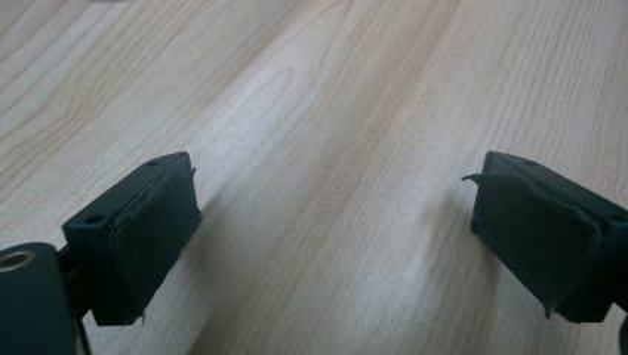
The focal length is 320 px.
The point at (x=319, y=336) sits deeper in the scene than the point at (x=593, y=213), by 2.8 cm.
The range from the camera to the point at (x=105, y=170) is 10.6 cm.
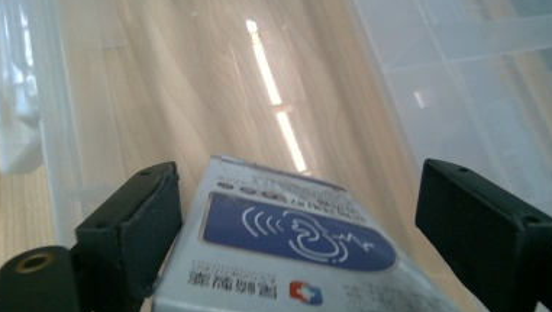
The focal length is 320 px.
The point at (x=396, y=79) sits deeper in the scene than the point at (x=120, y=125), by 6.6 cm.
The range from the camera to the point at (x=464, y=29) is 30.6 cm.
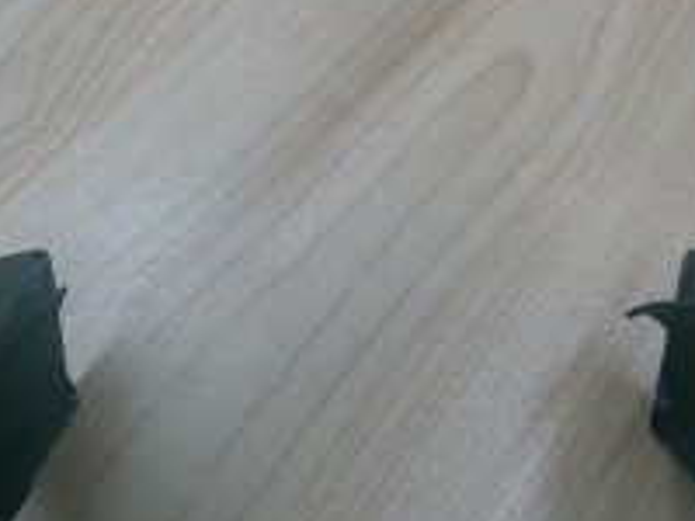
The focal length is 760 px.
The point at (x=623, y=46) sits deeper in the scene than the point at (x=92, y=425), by 3.5 cm.
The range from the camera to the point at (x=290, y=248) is 11.2 cm.
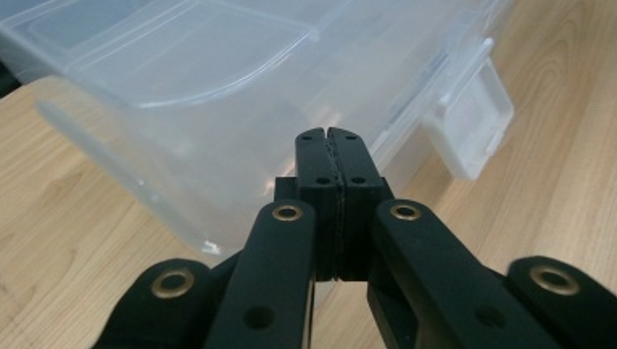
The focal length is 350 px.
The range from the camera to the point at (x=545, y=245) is 22.9 cm.
